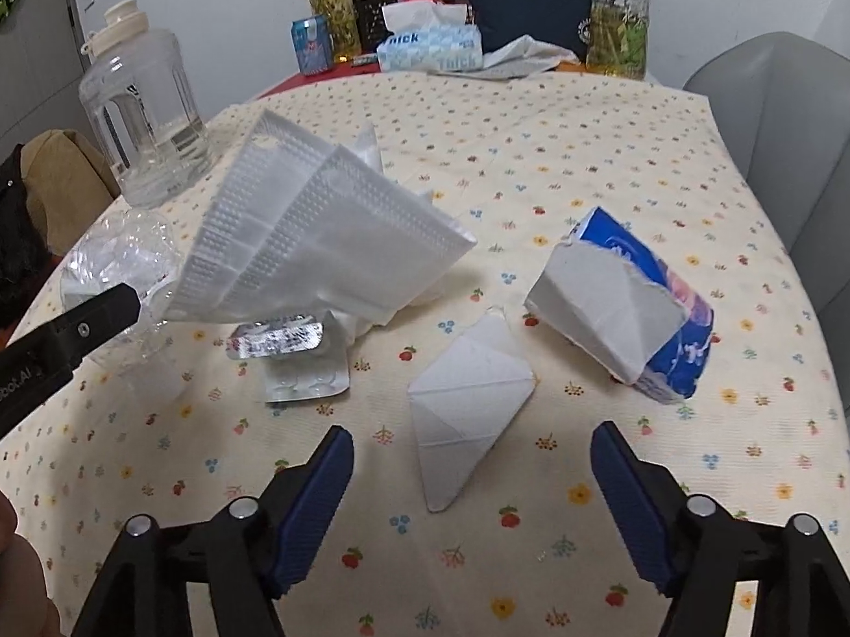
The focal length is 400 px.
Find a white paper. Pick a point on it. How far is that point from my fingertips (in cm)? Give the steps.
Where the fingertips would meet: at (474, 432), depth ≈ 12.9 cm
White paper: at (479, 382), depth ≈ 14.6 cm
Ahead = object depth - fingertip depth = 14.6 - 12.9 = 1.7 cm
Right of the fingertips ≈ 0.2 cm
Down from the fingertips ≈ -1.4 cm
Total distance = √(ahead² + right² + down²) = √(1.7² + 0.2² + (-1.4)²) = 2.2 cm
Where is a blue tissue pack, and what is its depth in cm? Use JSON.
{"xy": [671, 376], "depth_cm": 13.3}
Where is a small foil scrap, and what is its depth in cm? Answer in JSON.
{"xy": [285, 335], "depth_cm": 13.5}
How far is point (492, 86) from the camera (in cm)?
40.2
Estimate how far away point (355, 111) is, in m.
0.382
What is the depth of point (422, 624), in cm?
9.9
